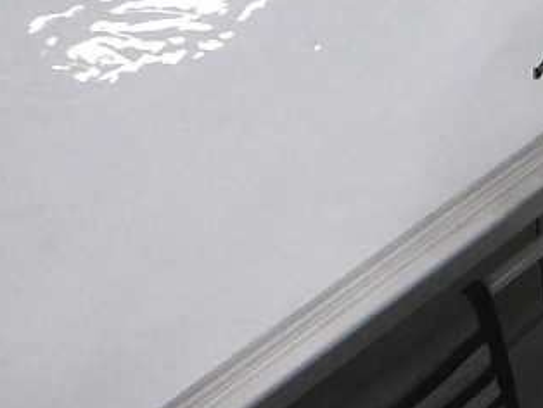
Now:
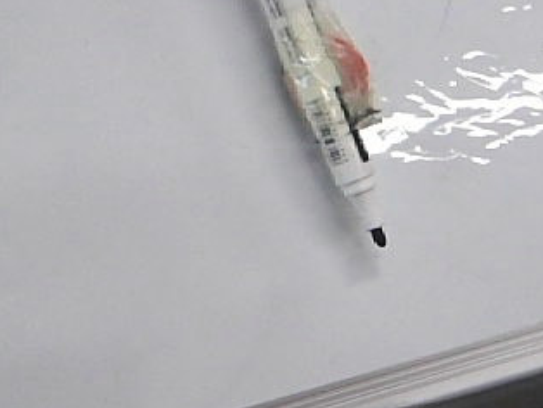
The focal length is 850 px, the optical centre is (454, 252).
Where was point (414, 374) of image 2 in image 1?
out of view
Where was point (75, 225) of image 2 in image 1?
out of view
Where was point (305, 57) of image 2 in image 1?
out of view
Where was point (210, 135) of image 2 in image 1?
out of view
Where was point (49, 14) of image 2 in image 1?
out of view
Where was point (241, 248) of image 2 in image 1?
out of view
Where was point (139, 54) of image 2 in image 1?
out of view
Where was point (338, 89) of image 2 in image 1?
out of view
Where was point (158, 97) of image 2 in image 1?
out of view
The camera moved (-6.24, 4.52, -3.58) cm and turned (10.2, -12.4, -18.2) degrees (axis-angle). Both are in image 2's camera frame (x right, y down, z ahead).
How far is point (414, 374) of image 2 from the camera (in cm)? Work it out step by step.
In image 1: out of view, so can't triangulate
Depth by eye ≈ 33.0 cm
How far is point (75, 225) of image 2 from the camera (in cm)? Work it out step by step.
In image 1: out of view, so can't triangulate
Depth by eye ≈ 30.1 cm
